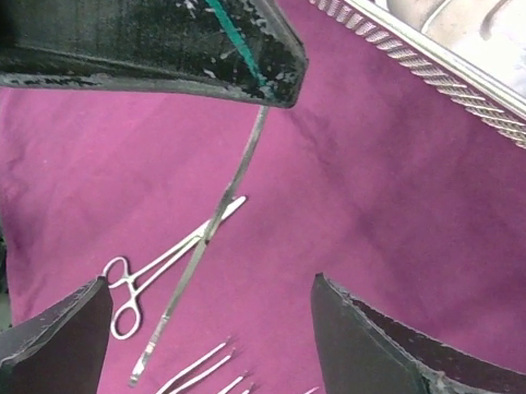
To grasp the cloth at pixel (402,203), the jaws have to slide right.
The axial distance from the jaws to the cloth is 3.4 inches.
